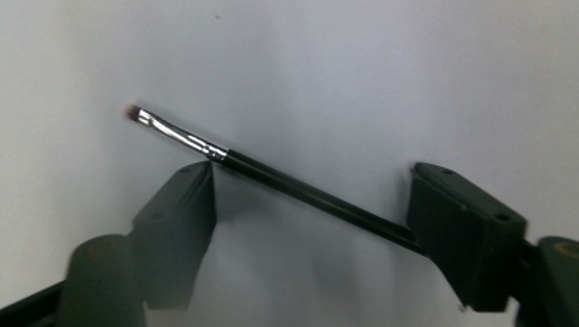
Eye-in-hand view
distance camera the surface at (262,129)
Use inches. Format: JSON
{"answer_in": 4.0}
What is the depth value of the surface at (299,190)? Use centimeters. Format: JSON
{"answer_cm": 10.1}
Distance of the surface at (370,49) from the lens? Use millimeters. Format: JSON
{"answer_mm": 97}
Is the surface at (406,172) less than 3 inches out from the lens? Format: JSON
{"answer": false}
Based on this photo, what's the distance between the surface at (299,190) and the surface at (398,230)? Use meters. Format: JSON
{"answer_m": 0.036}
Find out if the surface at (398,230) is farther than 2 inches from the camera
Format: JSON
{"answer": true}
